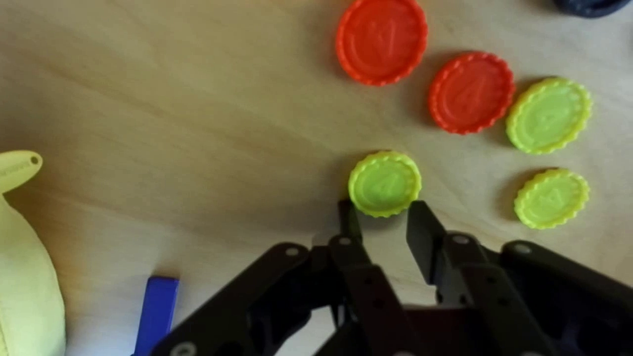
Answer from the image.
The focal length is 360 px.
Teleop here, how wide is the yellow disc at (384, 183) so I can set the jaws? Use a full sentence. The yellow disc at (384, 183) measures 0.033 m across.
